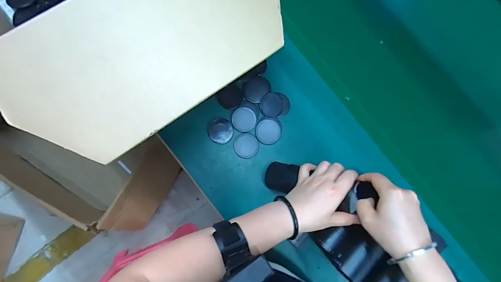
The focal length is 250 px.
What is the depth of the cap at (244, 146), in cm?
51.4
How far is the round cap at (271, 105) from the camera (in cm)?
52.0
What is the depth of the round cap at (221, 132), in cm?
50.8
